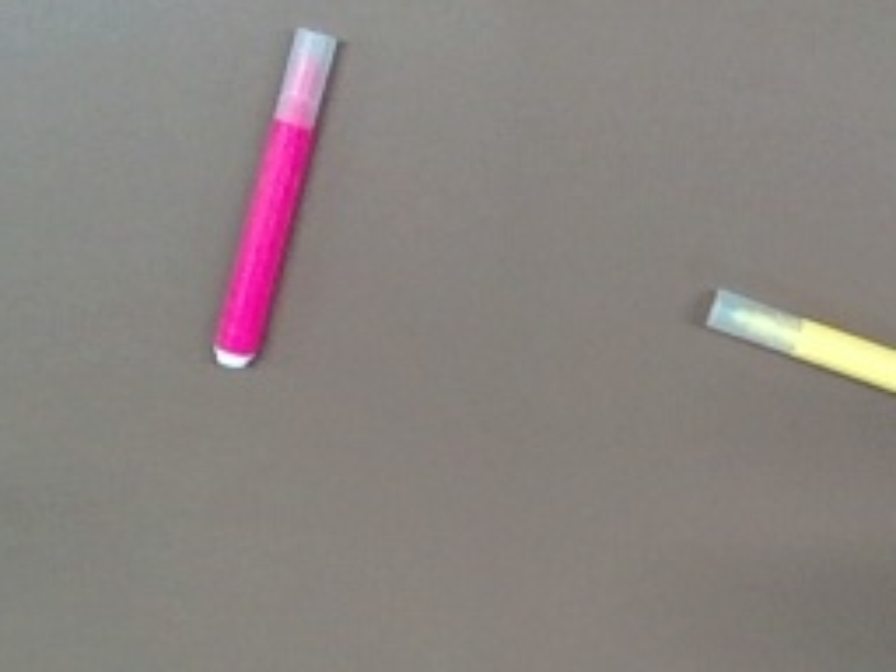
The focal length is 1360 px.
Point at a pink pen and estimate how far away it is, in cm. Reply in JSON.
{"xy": [285, 152], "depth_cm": 51.2}
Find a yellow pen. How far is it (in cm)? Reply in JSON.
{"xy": [736, 316], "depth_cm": 53.0}
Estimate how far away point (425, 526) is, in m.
0.55
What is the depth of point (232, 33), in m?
0.51
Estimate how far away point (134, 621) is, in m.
0.56
